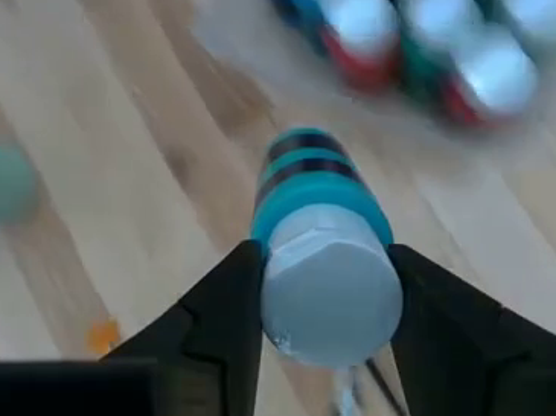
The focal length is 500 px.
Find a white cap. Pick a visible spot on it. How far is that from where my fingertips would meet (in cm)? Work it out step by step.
Where the fingertips would meet: at (328, 263), depth ≈ 10.9 cm
White cap: at (331, 285), depth ≈ 9.1 cm
Forward = object depth - fingertip depth = 9.1 - 10.9 = -1.8 cm
Right of the fingertips ≈ -0.1 cm
Down from the fingertips ≈ 0.1 cm
Straight-line distance = √(forward² + right² + down²) = √((-1.8)² + (-0.1)² + 0.1²) = 1.8 cm
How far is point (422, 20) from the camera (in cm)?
21.2
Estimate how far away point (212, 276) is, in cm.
8.6
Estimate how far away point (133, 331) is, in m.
0.330
